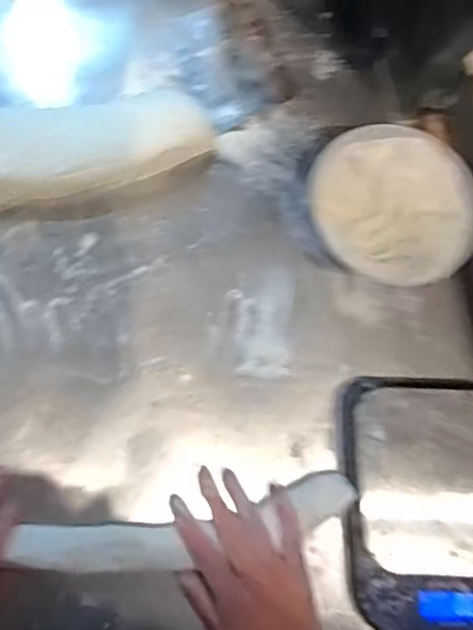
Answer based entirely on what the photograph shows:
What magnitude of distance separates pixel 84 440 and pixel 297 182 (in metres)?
0.32

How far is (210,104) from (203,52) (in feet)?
0.21

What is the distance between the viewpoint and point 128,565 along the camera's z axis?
562 mm

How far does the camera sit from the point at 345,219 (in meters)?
0.59

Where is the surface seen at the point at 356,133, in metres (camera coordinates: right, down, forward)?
(0.113, -0.178, 0.586)

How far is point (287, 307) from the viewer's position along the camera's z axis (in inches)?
24.41

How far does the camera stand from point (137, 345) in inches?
23.38

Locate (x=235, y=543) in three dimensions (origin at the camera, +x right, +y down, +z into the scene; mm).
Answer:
(-8, 181, 573)

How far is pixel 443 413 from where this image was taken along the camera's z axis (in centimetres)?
60.6

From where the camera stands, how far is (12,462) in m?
0.56

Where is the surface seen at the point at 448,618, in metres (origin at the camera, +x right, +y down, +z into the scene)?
(0.164, 0.236, 0.607)

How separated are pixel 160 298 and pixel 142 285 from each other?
22mm

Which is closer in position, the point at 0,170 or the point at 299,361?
the point at 0,170

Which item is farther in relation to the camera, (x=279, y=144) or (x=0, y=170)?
(x=279, y=144)

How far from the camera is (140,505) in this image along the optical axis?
1.913 ft

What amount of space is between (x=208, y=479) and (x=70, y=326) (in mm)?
185

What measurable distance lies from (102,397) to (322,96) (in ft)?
1.26

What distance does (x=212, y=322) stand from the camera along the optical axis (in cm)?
60.6

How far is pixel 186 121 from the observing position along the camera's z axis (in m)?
0.60

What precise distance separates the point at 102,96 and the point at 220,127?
5.18 inches
